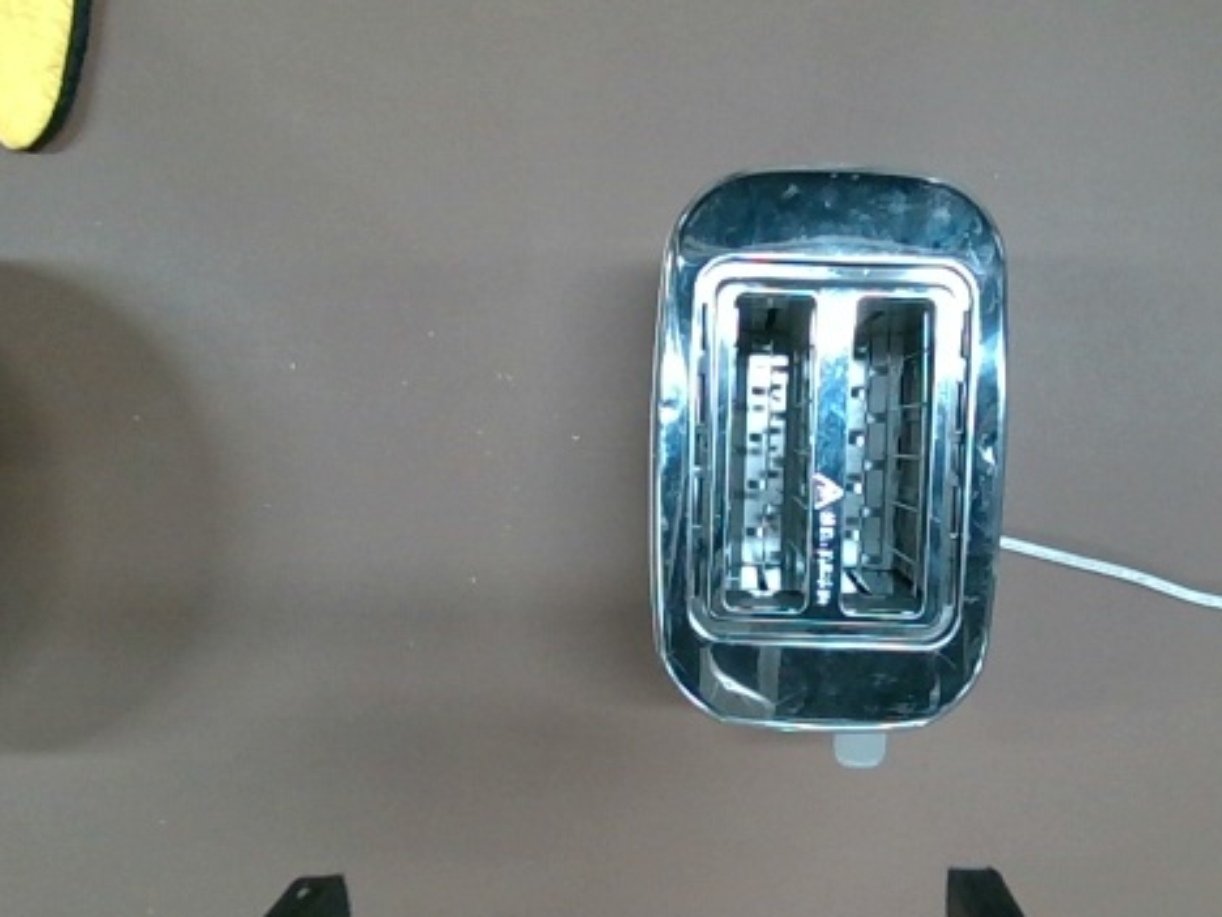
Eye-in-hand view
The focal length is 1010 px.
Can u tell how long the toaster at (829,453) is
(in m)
0.243 metres
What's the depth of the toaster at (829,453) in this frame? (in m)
0.441 metres
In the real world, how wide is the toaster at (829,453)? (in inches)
6.1 inches
